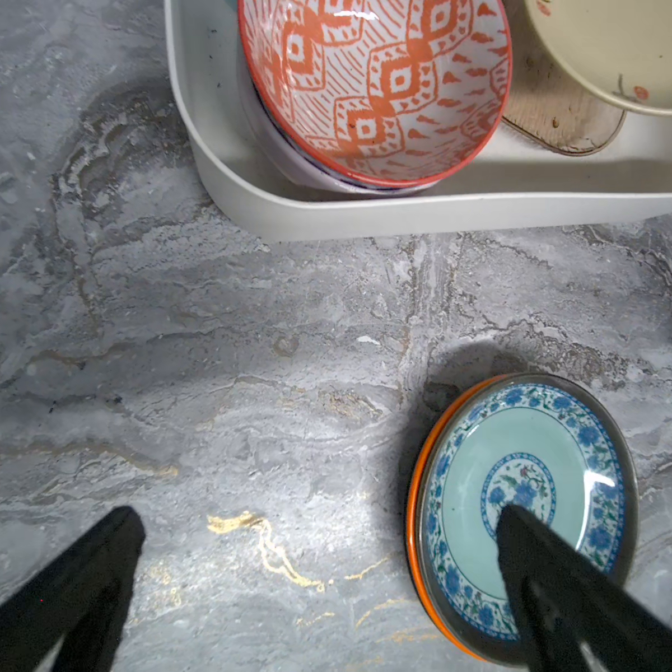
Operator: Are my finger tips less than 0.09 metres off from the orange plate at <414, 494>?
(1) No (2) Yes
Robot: (1) No
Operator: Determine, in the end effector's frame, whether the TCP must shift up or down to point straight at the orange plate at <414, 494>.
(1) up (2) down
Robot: (2) down
